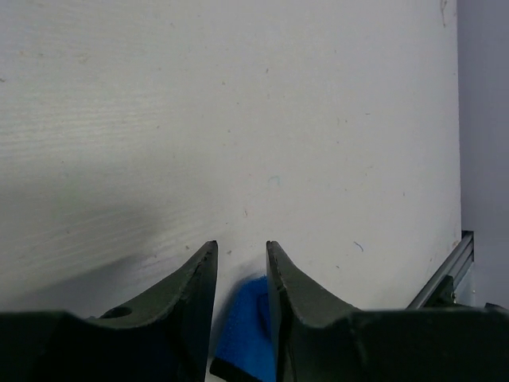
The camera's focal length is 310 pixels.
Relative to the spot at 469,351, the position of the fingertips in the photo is higher.
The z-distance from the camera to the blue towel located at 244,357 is 8 inches.
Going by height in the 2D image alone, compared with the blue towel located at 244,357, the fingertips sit higher.
